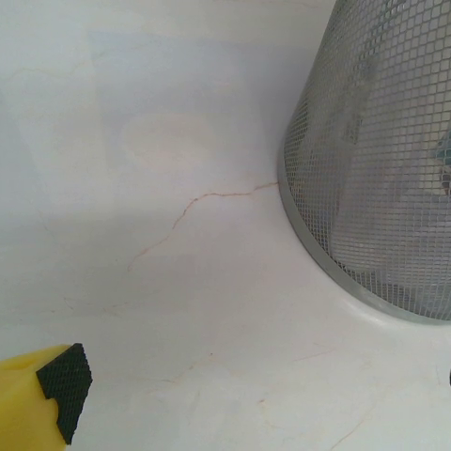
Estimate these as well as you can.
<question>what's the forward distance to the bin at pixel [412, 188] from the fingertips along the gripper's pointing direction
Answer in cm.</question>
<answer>8.4 cm</answer>
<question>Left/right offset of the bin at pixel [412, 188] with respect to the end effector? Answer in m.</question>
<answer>right: 0.064 m</answer>
